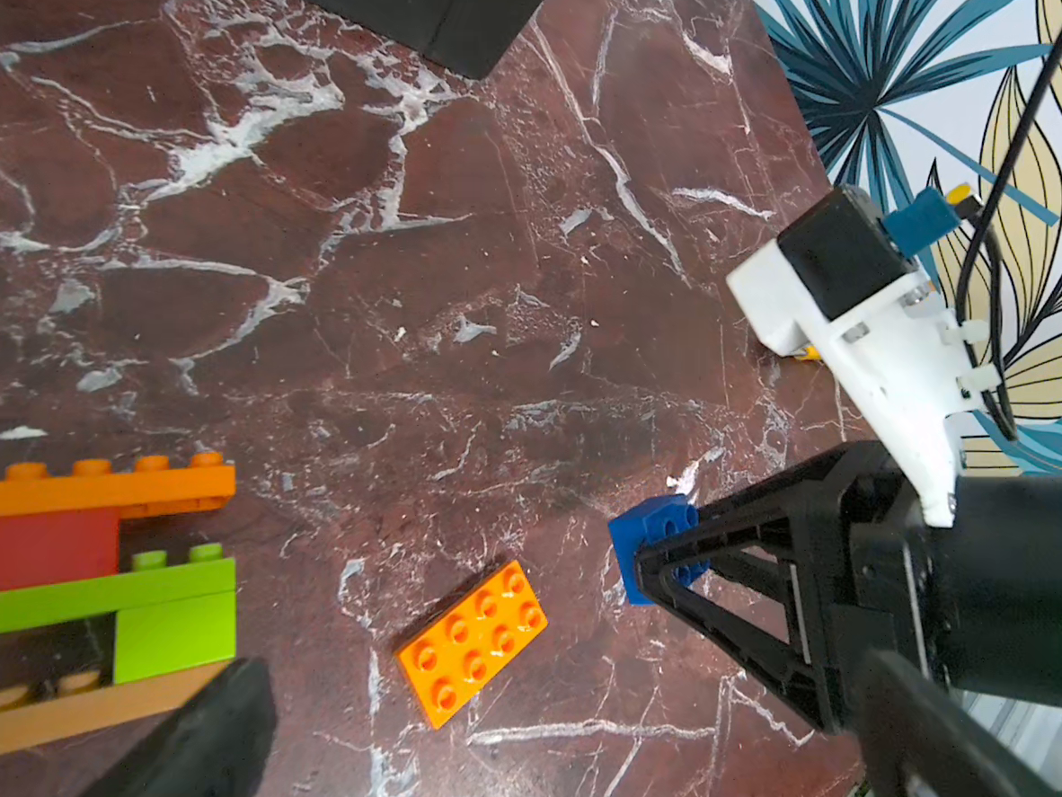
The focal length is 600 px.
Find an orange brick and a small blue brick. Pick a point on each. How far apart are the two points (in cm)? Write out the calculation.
Orange brick: at (489, 626), depth ≈ 26.4 cm
Small blue brick: at (663, 514), depth ≈ 24.2 cm
Difference in the image plane ≈ 8.9 cm
Depth difference = 26.4 - 24.2 = 2.2 cm
Total distance = √(difference in the image plane² + depth difference²) = √(8.9² + 2.2²) = 9.2 cm
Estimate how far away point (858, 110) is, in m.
0.645
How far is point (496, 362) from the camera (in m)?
0.322
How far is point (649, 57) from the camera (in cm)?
50.4
